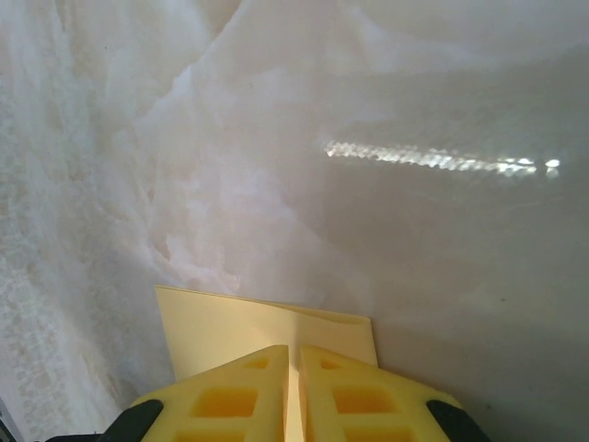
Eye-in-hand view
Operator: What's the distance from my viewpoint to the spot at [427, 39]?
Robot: It's about 6.0 cm away.
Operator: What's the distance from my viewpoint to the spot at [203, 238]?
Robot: It's about 11.1 cm away.
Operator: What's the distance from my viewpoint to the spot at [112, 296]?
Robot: It's about 16.5 cm away.
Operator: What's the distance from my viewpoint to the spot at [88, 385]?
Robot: It's about 22.0 cm away.
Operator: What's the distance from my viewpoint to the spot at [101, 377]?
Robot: It's about 20.0 cm away.
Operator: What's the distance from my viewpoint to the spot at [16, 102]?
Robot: It's about 19.7 cm away.
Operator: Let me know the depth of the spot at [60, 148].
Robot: It's about 17.0 cm away.
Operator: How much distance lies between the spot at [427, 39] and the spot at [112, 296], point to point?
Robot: Roughly 16.2 cm.
